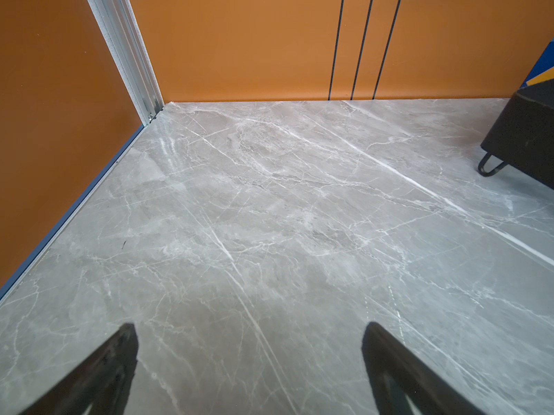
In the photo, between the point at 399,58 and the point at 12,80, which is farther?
the point at 399,58

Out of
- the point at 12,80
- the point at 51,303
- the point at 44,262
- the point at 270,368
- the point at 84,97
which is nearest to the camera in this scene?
the point at 270,368

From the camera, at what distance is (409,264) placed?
0.198m

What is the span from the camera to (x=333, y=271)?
194 millimetres

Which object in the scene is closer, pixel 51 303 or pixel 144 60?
pixel 51 303

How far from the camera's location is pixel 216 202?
0.798ft

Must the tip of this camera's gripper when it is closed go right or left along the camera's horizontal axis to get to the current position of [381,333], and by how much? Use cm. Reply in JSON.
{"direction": "right", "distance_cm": 4.9}

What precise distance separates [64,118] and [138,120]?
15.3 centimetres

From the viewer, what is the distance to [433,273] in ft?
0.634

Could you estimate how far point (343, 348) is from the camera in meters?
0.159

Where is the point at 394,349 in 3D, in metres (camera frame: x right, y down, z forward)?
(0.040, 0.046, 0.086)

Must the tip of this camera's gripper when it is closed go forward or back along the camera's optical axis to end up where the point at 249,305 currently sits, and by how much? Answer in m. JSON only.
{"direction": "forward", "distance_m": 0.080}

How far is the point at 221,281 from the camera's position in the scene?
0.616 feet

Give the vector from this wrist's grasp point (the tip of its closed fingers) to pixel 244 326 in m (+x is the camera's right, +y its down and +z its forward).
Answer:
(-0.014, 0.031, 0.071)

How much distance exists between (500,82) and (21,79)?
64.2 centimetres

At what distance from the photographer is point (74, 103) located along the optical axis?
291 millimetres

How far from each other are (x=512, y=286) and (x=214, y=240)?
23.0cm

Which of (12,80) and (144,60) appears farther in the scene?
(144,60)

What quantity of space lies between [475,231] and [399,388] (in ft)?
0.604

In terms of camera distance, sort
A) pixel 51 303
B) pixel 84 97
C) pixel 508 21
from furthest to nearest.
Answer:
1. pixel 508 21
2. pixel 84 97
3. pixel 51 303

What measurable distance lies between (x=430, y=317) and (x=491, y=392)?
41 millimetres

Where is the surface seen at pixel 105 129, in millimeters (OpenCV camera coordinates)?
(-278, -118, 347)

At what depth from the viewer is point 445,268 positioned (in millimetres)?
196

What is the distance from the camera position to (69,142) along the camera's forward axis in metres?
0.287

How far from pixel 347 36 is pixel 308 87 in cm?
8.6

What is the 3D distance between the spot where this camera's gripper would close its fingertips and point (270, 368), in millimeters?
73

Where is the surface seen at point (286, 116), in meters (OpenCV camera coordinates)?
(0.012, -0.129, 0.353)
